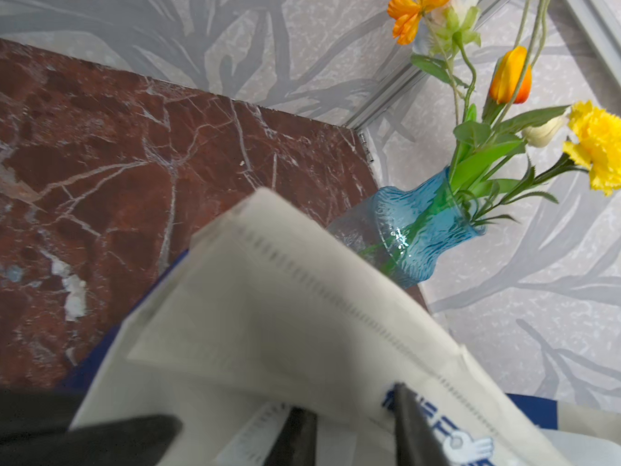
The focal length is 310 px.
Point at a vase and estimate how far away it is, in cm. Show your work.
Location: (403, 227)
Edges: (380, 188), (434, 267)
Size in pixels = √((434 - 380)² + (267 - 188)²) = 96 px
True size ≈ 11.3 cm
Distance = focal length · true size / size in pixels = 310 · 11.3 / 96 = 36.5 cm
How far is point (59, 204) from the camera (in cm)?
24.8
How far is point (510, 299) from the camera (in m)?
0.520
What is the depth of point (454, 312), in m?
0.578
